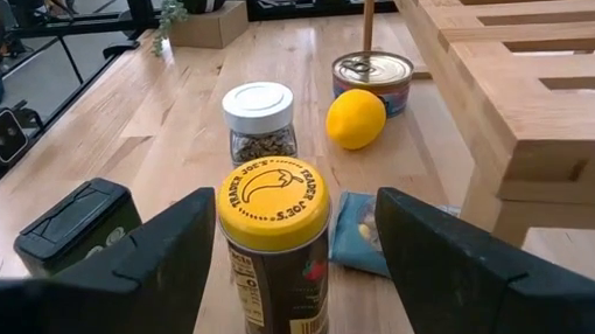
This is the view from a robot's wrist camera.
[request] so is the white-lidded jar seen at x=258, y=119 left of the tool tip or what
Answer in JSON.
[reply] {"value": true}
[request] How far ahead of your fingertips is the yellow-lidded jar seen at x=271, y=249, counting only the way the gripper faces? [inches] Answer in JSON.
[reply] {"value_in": 1.3}
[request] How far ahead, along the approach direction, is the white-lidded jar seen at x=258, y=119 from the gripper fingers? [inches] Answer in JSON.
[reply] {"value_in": 4.6}
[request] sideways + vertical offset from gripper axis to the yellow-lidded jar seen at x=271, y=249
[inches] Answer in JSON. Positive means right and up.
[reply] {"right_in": -0.3, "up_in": -1.5}
